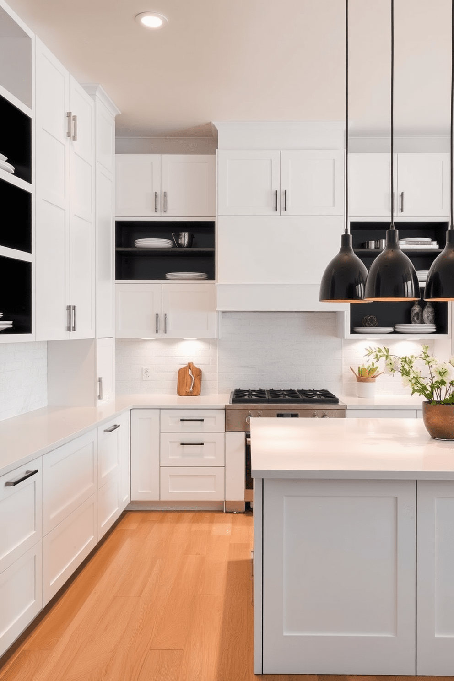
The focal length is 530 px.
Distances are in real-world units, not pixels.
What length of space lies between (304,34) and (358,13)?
307 millimetres

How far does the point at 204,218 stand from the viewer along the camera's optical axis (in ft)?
13.9

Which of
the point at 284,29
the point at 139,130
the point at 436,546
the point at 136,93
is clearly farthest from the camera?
the point at 139,130

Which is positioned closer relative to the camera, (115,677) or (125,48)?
(115,677)

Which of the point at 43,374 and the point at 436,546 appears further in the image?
the point at 43,374

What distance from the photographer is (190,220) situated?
4234mm

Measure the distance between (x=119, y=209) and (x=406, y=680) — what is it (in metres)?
3.58

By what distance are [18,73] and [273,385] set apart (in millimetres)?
2924

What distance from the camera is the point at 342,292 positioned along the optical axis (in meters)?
2.29

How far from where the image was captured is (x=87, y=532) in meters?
3.02

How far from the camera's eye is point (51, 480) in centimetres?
251

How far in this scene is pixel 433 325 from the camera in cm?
423

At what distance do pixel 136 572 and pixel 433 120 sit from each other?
12.5 ft

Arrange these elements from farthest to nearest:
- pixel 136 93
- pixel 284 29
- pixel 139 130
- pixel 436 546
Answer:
pixel 139 130 → pixel 136 93 → pixel 284 29 → pixel 436 546

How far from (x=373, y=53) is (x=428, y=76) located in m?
0.52

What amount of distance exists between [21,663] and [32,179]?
220 centimetres

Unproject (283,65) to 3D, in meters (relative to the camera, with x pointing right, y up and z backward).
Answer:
(0.34, 1.66, -3.18)

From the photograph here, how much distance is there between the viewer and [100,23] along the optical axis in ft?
9.06

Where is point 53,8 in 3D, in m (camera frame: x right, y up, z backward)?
(-0.87, 1.66, -2.63)

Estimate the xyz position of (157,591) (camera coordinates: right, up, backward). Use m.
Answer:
(-0.37, -1.34, -2.80)

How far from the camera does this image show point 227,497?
13.1ft

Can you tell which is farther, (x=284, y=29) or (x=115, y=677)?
(x=284, y=29)

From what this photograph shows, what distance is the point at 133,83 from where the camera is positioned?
3441 mm
